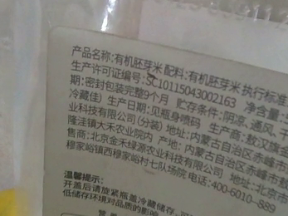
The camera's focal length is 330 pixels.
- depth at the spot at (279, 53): 0.101 meters.
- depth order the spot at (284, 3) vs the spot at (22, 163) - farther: The spot at (22, 163).
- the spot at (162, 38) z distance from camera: 0.111 meters.
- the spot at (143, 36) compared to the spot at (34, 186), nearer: The spot at (143, 36).
